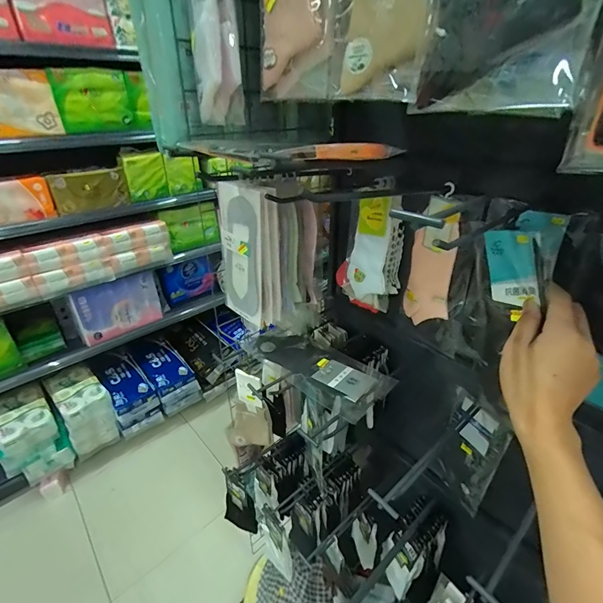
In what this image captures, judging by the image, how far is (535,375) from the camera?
12.36 inches

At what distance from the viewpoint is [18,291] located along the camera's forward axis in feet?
4.289

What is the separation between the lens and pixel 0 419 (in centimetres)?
149.9

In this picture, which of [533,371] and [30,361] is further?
[30,361]

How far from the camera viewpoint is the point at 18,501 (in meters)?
1.624

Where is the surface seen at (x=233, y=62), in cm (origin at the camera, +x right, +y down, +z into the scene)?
(-7.8, -27.4, 39.0)

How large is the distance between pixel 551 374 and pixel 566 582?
0.157 meters

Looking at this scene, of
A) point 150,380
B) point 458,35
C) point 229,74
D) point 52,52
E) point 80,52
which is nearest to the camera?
point 458,35

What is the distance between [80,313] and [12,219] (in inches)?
19.89

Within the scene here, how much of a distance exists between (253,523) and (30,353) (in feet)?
4.514

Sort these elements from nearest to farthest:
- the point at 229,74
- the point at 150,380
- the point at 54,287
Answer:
the point at 229,74, the point at 54,287, the point at 150,380

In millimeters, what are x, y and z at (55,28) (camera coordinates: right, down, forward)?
(-743, -824, 1021)

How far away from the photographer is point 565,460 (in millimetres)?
282

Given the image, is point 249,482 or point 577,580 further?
point 249,482

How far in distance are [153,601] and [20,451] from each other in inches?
33.66

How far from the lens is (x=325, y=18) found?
32.4 cm

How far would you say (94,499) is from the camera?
70.75 inches

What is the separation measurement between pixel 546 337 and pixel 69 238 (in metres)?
1.636

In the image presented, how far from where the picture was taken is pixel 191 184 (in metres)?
1.764

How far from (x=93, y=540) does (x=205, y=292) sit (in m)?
1.491

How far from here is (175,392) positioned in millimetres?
1934

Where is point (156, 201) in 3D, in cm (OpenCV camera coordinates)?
(-73.8, -50.6, 171.0)
